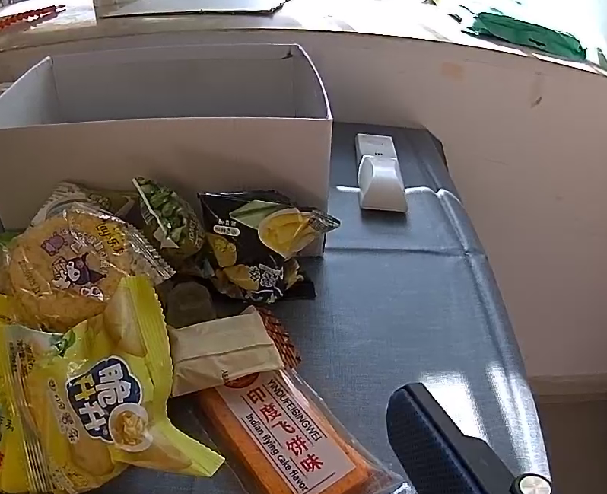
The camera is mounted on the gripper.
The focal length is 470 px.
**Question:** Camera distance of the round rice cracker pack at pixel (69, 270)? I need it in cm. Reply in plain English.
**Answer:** Along the camera's viewing axis, the round rice cracker pack at pixel (69, 270) is 25.4 centimetres out.

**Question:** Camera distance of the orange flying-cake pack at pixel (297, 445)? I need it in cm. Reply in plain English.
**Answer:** Along the camera's viewing axis, the orange flying-cake pack at pixel (297, 445) is 24.2 centimetres out.

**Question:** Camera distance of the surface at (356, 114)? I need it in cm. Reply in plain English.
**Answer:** Along the camera's viewing axis, the surface at (356, 114) is 59.8 centimetres out.

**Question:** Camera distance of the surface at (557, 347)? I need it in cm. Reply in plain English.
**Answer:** Along the camera's viewing axis, the surface at (557, 347) is 88.5 centimetres out.

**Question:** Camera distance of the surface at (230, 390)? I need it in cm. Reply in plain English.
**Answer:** Along the camera's viewing axis, the surface at (230, 390) is 26.6 centimetres out.

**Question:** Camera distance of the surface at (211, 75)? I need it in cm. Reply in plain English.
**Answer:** Along the camera's viewing axis, the surface at (211, 75) is 48.4 centimetres out.

